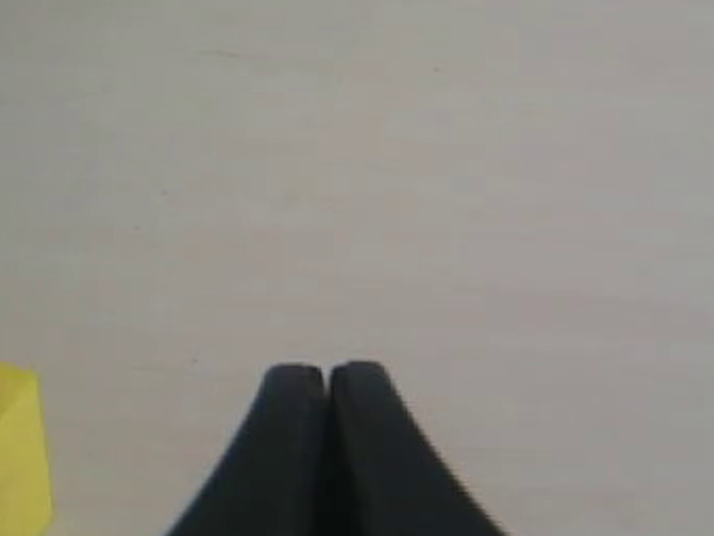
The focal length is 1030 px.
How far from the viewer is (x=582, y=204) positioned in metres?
0.447

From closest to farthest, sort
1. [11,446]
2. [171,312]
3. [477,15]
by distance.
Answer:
[11,446], [171,312], [477,15]

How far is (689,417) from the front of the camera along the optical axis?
1.180 feet

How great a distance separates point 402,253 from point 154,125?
13.9 cm

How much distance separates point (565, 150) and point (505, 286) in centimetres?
10.6

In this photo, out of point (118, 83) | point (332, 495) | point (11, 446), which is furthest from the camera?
point (118, 83)

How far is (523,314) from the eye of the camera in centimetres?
39.1

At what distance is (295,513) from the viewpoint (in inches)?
3.42

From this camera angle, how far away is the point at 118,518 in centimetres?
30.5

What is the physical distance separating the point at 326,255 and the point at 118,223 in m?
0.085

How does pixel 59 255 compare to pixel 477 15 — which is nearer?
pixel 59 255

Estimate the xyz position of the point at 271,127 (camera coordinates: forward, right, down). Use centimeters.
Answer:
(47.7, -4.0, -6.5)

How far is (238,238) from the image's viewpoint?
1.348ft

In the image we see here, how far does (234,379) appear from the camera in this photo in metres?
0.353

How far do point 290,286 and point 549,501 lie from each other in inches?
4.84

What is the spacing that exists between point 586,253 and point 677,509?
0.122 metres

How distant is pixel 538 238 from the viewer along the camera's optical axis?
1.402ft

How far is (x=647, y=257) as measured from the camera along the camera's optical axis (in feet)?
1.387

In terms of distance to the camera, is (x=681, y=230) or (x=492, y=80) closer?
(x=681, y=230)

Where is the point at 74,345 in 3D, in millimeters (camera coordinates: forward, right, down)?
(357, -97, 26)

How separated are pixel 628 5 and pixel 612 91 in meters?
0.108

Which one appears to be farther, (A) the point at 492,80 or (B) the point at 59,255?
(A) the point at 492,80

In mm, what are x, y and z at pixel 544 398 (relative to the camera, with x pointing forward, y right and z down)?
(359, 63, 43)
